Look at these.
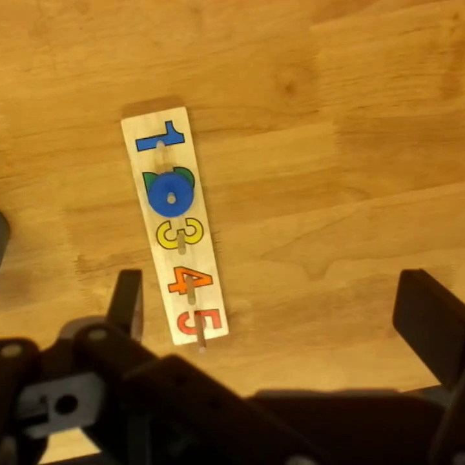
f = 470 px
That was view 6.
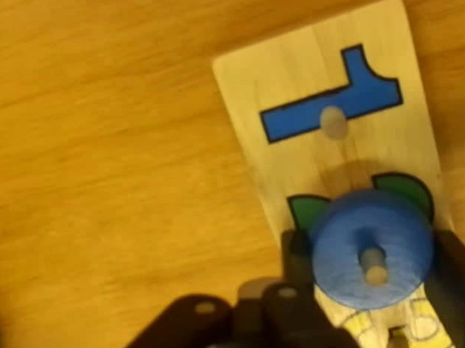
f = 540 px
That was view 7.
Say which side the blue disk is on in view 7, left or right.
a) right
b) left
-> a
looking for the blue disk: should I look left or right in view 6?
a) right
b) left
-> b
